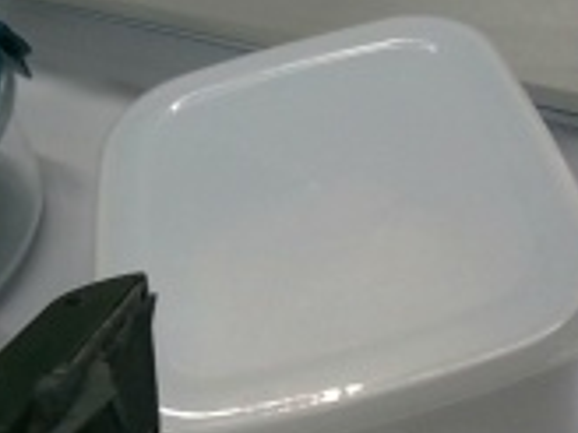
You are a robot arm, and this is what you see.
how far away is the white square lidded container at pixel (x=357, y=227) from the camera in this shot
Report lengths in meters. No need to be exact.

0.18

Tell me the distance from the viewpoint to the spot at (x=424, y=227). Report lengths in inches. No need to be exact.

7

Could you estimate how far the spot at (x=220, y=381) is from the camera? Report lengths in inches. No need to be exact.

6

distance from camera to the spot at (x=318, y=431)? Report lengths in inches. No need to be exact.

6

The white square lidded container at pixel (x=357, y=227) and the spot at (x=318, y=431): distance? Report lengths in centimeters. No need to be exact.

5

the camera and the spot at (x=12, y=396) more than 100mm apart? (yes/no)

no

